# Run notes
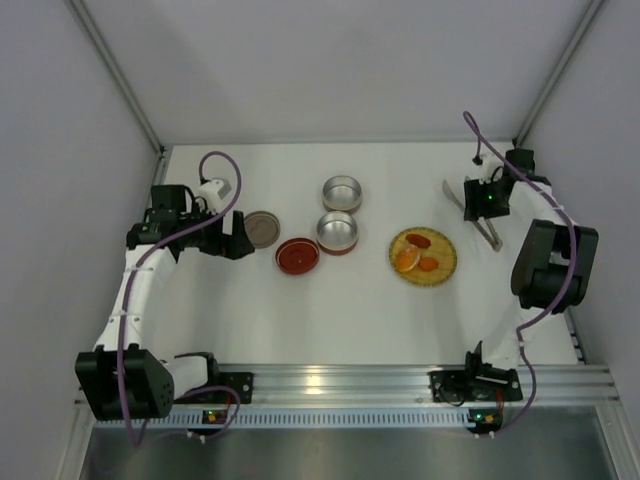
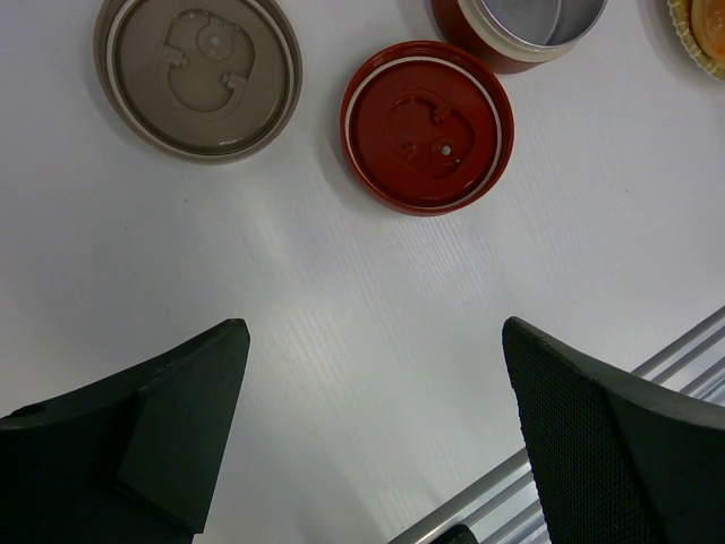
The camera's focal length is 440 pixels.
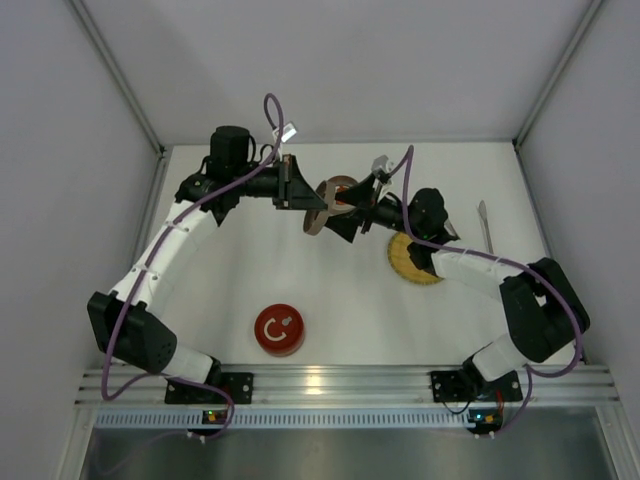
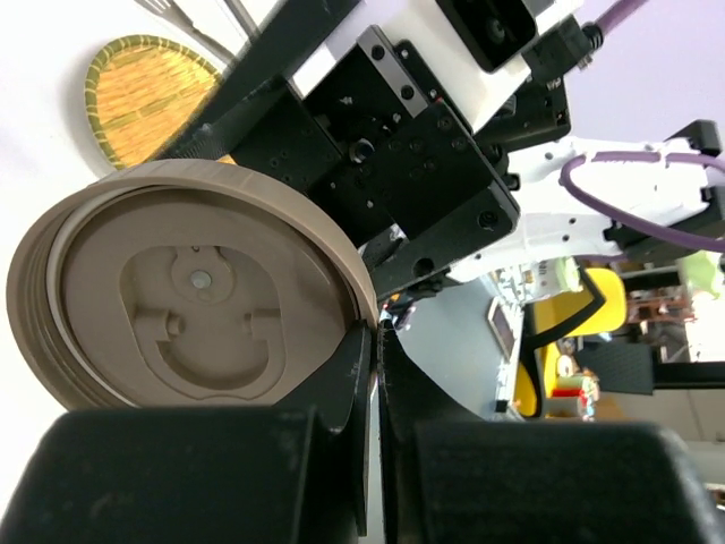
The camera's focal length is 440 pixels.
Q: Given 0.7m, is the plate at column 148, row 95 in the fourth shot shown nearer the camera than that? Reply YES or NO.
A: YES
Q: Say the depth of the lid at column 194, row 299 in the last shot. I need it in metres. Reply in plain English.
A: The lid at column 194, row 299 in the last shot sits about 0.143m away.
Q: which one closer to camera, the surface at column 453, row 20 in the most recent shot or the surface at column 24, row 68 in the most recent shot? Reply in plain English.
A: The surface at column 453, row 20 in the most recent shot, it seems.
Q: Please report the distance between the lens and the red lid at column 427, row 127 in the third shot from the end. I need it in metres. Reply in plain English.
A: Somewhere near 0.304m.
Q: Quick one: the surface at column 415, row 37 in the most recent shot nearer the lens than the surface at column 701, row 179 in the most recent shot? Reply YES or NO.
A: YES
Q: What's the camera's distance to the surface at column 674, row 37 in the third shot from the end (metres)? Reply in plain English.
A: I'd estimate 0.380m.
